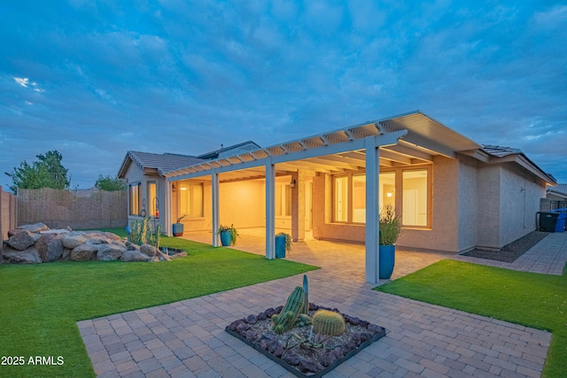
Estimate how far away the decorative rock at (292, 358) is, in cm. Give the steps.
Opposite edges: (281, 356), (300, 361)
True size ≈ 17.5 cm
Apparent size = √((300 − 281)² + (361 − 356)²) = 20 px
Focal length ≈ 270 px
Depth = focal length × true size ÷ apparent size = 270 × 17.5 ÷ 20 = 236.2 cm
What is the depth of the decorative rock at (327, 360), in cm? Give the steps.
Opposite edges: (319, 359), (337, 359)
True size ≈ 16.1 cm
Apparent size = 337 − 319 = 18 px
Depth = focal length × true size ÷ apparent size = 270 × 16.1 ÷ 18 = 241.5 cm
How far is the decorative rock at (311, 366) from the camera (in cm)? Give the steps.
Opposite edges: (299, 363), (323, 368)
True size ≈ 21.4 cm
Apparent size = √((323 − 299)² + (368 − 363)²) = 25 px
Depth = focal length × true size ÷ apparent size = 270 × 21.4 ÷ 25 = 231.1 cm
